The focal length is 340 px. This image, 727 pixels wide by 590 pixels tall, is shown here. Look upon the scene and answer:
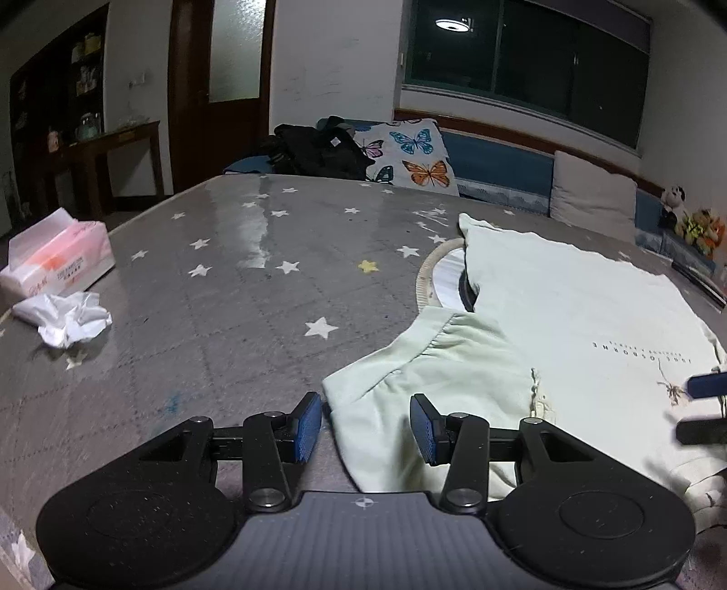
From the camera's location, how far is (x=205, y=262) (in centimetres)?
32.2

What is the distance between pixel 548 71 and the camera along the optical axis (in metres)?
1.869

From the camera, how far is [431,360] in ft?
0.704

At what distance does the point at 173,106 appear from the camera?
1846mm

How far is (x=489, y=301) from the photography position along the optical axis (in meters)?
0.299

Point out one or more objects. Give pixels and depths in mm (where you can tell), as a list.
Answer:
- pale green T-shirt (568, 327): 280 mm
- butterfly pillow (414, 154): 1533 mm
- tissue box (59, 259)
- grey star-patterned mat (255, 282): 296 mm
- crumpled tissue (68, 318)
- dark remote (700, 277)

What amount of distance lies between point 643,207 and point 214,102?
3.155 metres

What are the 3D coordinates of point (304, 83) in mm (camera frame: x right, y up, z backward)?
(-388, 1459, -1709)

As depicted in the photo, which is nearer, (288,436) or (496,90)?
(288,436)

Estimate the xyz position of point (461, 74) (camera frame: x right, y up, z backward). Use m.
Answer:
(0.736, 1.893, -2.057)

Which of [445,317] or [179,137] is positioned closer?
[445,317]

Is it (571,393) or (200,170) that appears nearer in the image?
(571,393)

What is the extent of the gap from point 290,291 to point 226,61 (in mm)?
2701

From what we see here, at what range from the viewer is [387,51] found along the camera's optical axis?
1.529m

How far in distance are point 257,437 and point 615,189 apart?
84.92 inches

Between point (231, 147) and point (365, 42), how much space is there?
125.5 cm

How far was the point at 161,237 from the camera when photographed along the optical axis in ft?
1.220

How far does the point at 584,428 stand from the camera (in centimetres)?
18.6
